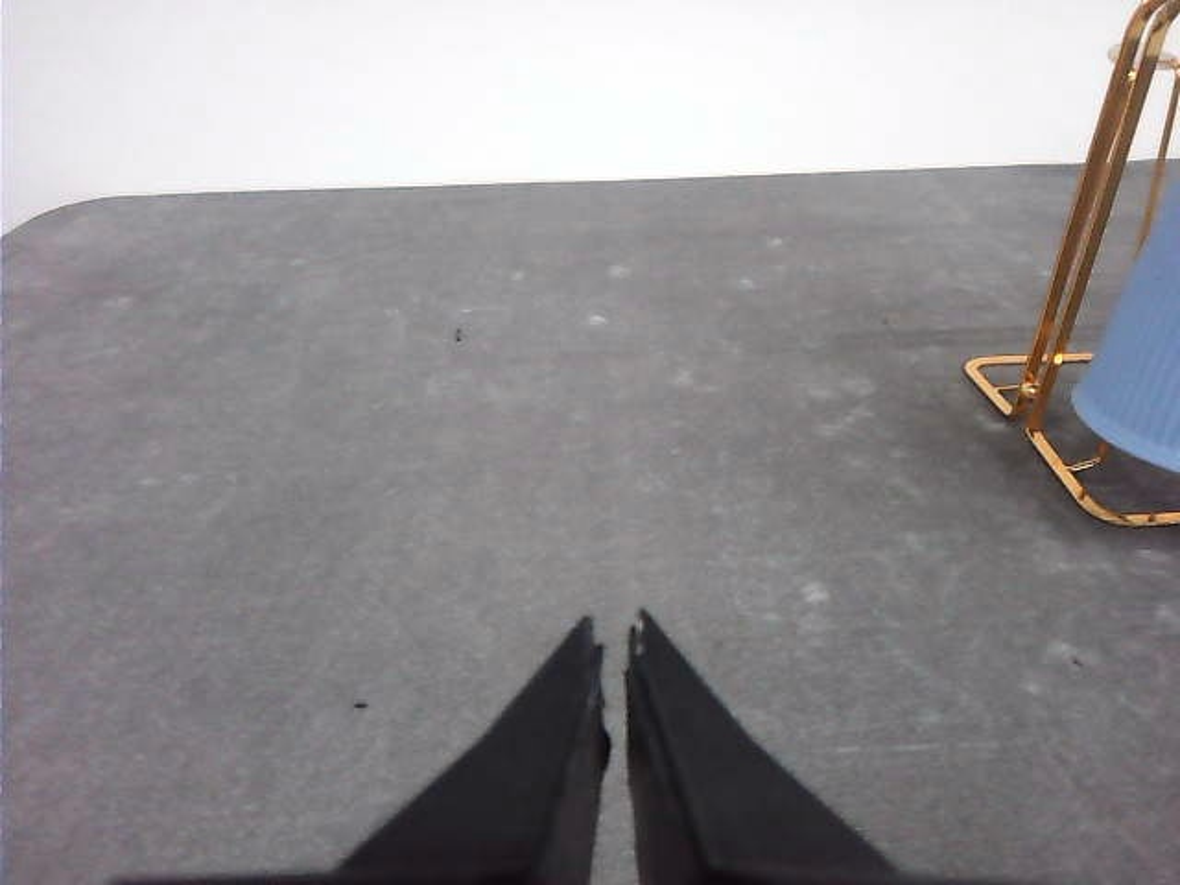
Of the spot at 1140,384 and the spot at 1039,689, the spot at 1039,689 is lower.
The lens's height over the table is 8.1 inches.
